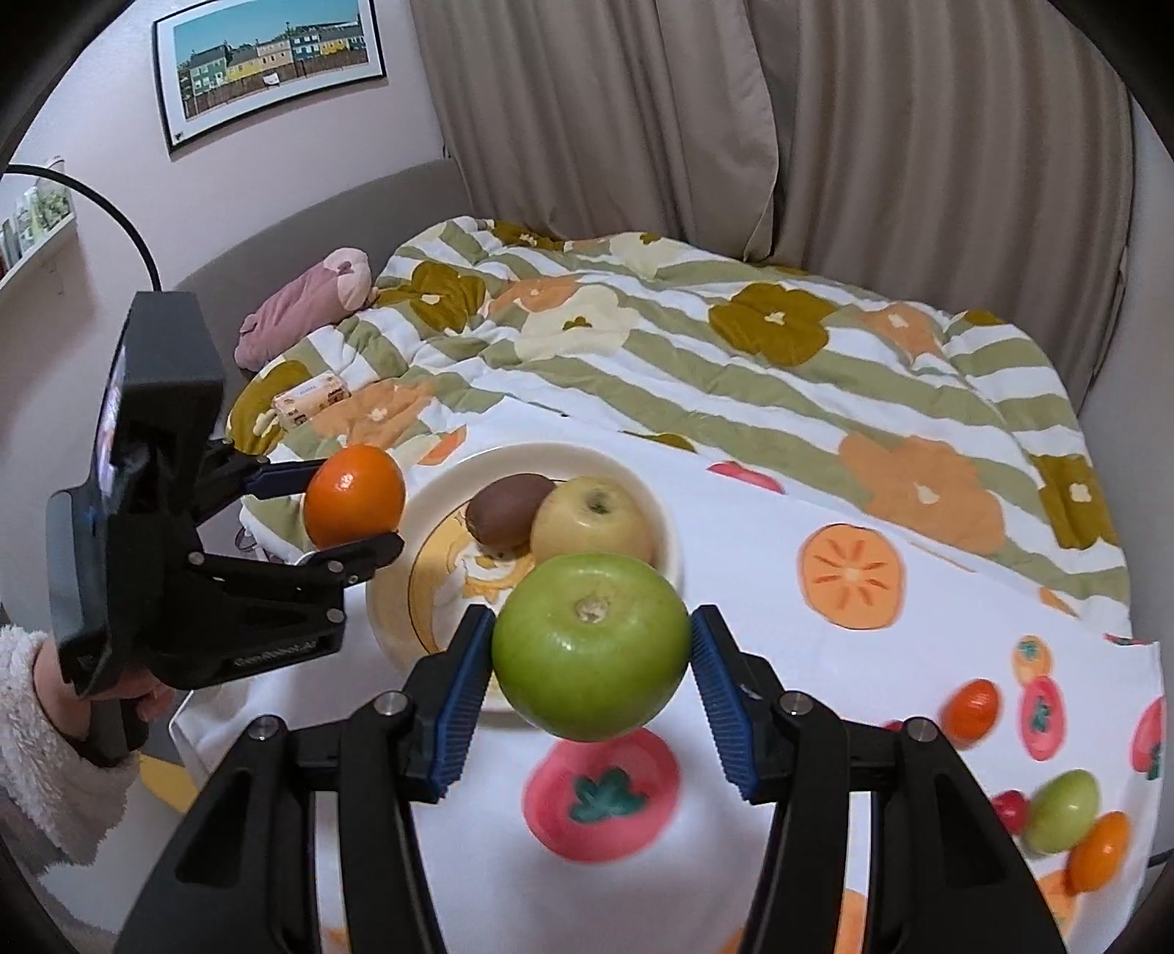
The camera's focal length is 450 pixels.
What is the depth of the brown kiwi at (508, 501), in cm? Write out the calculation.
Physical span ≈ 5.7 cm
Edge pixels: (487, 552), (521, 473)
Span in the image = √((521 − 487)² + (552 − 473)²) = 86 px
Distance from the camera = focal length × physical span / span in the image = 450 × 5.7 / 86 = 29.8 cm
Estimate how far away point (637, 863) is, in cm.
16.8
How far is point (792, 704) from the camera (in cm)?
7.2
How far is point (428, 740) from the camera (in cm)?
6.8
